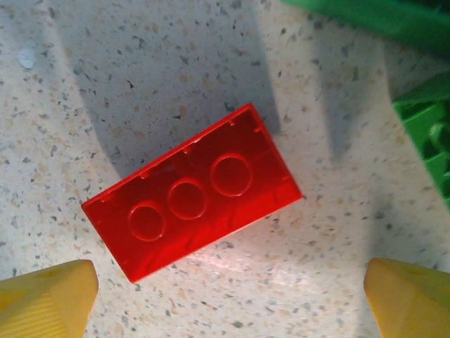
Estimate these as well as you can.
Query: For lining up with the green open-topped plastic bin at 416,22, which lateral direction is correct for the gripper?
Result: Right.
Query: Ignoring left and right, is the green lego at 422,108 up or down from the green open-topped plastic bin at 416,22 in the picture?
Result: Down.
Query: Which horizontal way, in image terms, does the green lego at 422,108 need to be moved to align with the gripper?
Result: Left.
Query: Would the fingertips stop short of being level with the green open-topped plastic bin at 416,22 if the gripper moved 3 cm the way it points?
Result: No.
